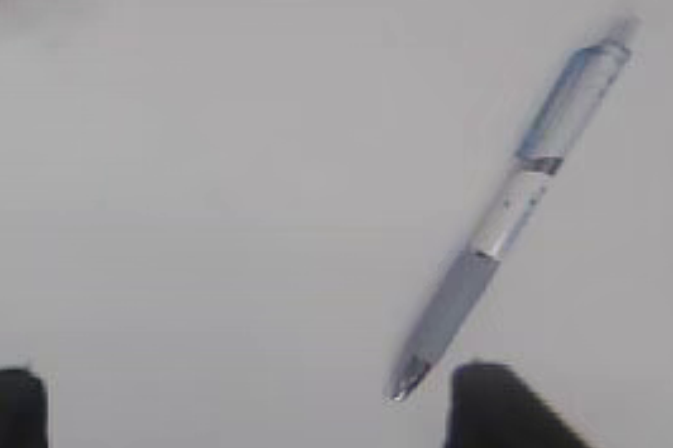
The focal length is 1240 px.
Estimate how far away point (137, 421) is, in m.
0.412
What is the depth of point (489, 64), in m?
0.420
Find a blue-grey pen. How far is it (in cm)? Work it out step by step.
Pixel: (593, 67)
Edge pixels: (391, 397), (620, 24)
Apparent size = √((620 − 391)² + (397 − 24)²) = 438 px
True size ≈ 14.7 cm
Depth = focal length × true size / apparent size = 1240 × 14.7 / 438 = 41.6 cm
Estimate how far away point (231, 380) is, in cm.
41.3
